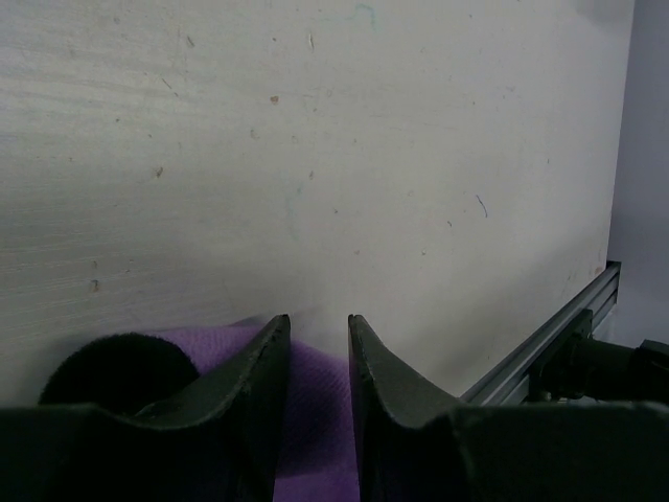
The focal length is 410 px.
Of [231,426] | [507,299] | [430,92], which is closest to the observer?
[231,426]

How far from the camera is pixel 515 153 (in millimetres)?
308

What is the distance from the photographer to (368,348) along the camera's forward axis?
0.108 m

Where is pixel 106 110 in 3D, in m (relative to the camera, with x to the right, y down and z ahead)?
(-0.062, -0.038, 0.107)

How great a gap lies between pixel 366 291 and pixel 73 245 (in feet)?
0.408

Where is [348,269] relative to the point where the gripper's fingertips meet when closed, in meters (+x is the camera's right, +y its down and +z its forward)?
(0.011, -0.018, 0.037)

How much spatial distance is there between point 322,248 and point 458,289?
0.130 m

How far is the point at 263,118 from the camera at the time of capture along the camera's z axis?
14.3 cm

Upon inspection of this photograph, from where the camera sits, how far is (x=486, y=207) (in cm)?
28.3

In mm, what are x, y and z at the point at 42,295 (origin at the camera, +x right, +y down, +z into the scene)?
(-75, 10, 101)

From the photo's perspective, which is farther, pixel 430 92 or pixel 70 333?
pixel 430 92

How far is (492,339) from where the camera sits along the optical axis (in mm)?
321

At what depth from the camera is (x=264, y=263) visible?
0.151 meters

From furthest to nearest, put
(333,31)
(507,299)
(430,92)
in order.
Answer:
(507,299), (430,92), (333,31)

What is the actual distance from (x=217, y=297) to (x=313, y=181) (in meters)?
0.059

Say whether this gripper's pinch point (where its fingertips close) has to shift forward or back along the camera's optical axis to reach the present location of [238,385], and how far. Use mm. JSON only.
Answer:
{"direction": "back", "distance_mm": 63}

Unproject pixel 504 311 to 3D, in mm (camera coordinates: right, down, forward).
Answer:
(133, 46, 331)

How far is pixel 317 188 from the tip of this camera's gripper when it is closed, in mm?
54

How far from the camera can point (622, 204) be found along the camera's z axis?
63.3 centimetres

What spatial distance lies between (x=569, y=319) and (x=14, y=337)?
0.509 meters

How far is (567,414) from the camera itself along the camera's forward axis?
0.110 feet

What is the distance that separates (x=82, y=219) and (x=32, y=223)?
0.011 meters

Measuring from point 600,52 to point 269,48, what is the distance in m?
0.462

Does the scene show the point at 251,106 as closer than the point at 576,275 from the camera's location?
Yes

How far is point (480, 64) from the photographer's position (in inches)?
9.87

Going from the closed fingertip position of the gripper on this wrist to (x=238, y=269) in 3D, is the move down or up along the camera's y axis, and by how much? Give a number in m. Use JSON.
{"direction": "up", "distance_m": 0.019}

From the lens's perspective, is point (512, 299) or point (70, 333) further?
point (512, 299)
